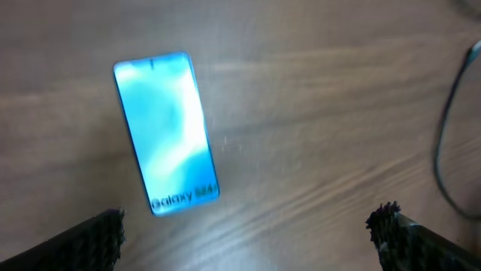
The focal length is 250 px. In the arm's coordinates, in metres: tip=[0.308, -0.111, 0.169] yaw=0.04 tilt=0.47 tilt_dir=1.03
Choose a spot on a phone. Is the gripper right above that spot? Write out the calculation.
Phone: pixel (167, 132)
Going straight down, the gripper lands at: (196, 157)
Error right in the image ≈ -0.030 m
Error up in the image ≈ 0.027 m
Image right, in the arm's axes = (cos(yaw), sin(yaw)) = (cos(0.04), sin(0.04)) = (0.999, 0.040)
Image up, in the arm's axes = (-sin(yaw), cos(yaw)) = (-0.040, 0.999)
Move = error right × image right + error up × image up = -0.030 × (0.999, 0.040) + 0.027 × (-0.040, 0.999) = (-0.031, 0.026) m
Target = tip + move = (0.308, -0.111) + (-0.031, 0.026) = (0.277, -0.085) m
Distance to move = √((-0.031)² + 0.026²) = 0.040 m
Lined up (within 0.02 m)? 0.040 ≥ 0.02, so no
